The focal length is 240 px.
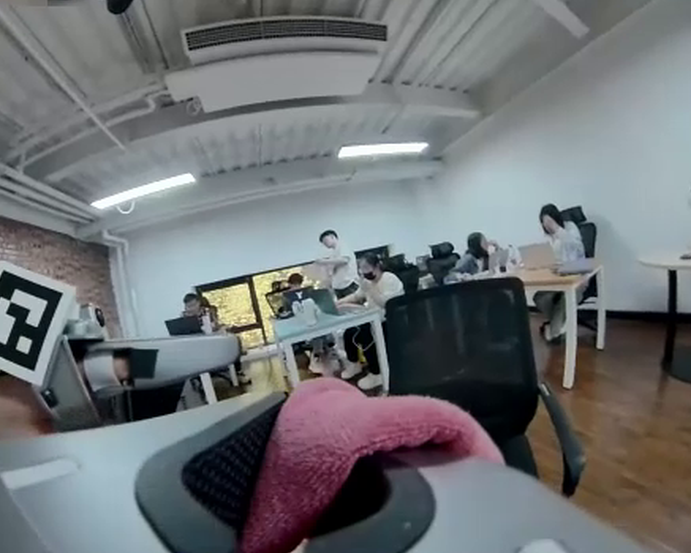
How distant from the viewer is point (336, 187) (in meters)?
3.580

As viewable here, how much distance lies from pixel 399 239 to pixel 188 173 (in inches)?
124.27

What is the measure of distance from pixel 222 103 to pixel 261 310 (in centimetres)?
260.9

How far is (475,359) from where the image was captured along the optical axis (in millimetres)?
699

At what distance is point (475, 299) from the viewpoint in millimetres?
743

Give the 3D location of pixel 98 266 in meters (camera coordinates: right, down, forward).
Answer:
(-3.225, -0.152, 2.126)

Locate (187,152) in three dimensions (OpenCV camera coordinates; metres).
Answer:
(-1.608, -1.345, 1.992)

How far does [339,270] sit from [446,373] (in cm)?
209.8

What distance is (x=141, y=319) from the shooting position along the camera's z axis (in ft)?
8.421

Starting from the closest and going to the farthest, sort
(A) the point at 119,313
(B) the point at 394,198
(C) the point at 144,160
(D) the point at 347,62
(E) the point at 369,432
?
(E) the point at 369,432 < (D) the point at 347,62 < (C) the point at 144,160 < (A) the point at 119,313 < (B) the point at 394,198

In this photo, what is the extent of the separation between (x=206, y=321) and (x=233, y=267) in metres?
1.342

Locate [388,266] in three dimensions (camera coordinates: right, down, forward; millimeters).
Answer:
(376, -90, 2124)

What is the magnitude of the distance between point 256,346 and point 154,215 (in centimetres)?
230.0

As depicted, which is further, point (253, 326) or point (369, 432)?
point (253, 326)

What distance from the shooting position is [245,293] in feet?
10.420

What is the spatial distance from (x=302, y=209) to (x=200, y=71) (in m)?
2.425

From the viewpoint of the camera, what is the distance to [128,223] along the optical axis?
2.151 meters

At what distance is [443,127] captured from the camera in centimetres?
311.9

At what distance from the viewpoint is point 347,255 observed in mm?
2934

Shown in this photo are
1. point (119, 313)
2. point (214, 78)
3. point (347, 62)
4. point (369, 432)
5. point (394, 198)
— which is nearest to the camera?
point (369, 432)

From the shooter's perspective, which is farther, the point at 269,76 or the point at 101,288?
the point at 101,288

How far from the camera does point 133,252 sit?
8.340ft

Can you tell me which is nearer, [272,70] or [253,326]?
[272,70]
